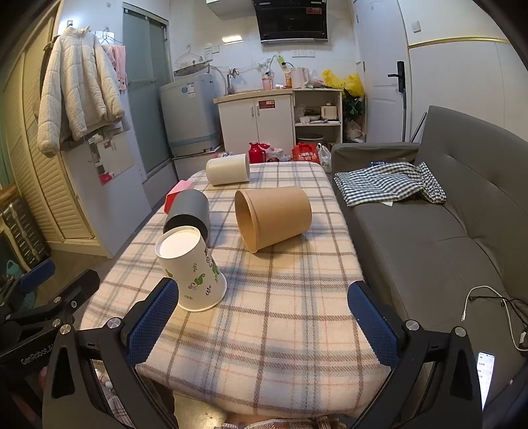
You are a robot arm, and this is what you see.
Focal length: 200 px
**Give me the direct distance from the white cylinder at (226, 170) to the checked cloth at (283, 347). I need it in mm. Leave out the unit.**
403

**Grasp planning: width of the brown cup? I need it in mm. Leave out the unit.**
73

